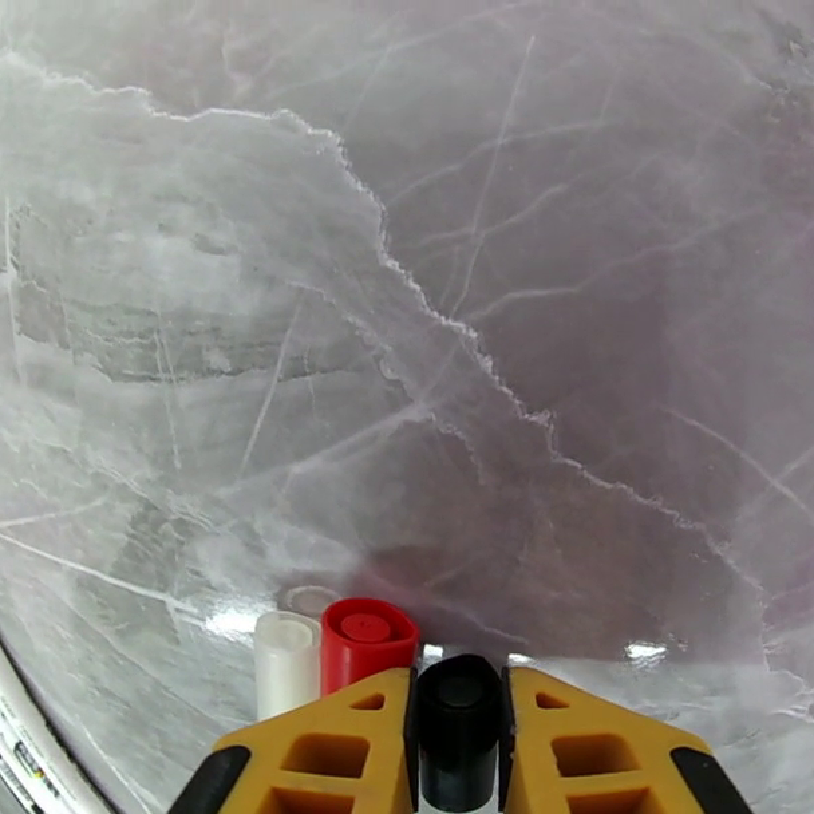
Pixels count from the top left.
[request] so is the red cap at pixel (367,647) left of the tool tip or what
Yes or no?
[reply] Yes.
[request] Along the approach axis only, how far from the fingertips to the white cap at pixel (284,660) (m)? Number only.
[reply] 0.009
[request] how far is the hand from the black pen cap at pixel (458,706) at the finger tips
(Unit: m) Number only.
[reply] 0.009
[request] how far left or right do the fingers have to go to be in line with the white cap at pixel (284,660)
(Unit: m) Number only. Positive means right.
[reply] -0.036
